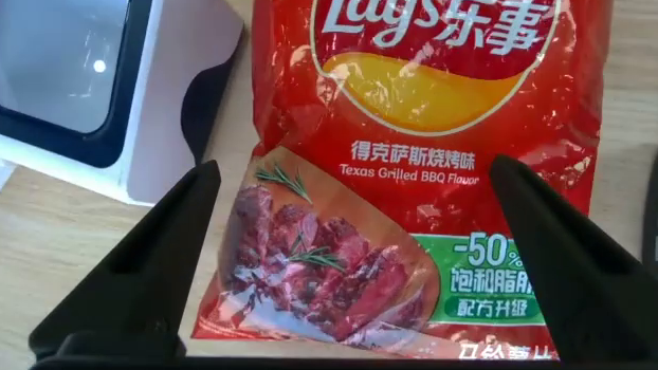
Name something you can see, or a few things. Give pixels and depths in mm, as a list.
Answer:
- scanner (89, 80): 142 mm
- chip bag (418, 121): 123 mm

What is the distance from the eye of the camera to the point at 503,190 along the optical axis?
11.2 cm

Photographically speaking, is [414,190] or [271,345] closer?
[414,190]

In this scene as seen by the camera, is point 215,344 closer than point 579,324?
No

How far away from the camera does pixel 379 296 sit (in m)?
0.130

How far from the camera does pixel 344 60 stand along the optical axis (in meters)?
0.124

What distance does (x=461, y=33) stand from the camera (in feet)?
0.401

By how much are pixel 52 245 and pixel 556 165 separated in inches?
10.63

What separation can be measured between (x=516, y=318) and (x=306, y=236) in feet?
0.281

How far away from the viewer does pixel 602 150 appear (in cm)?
17.0

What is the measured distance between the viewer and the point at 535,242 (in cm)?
9.4

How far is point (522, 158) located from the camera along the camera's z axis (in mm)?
126

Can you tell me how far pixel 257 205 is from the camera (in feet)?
0.436

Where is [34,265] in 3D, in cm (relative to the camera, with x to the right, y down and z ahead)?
(-18.1, 5.0, 21.3)

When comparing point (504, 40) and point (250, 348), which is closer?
point (504, 40)

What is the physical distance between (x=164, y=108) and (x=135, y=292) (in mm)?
104

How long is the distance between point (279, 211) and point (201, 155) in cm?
8.3

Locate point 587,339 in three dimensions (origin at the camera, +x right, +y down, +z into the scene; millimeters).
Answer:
(57, 34, 75)
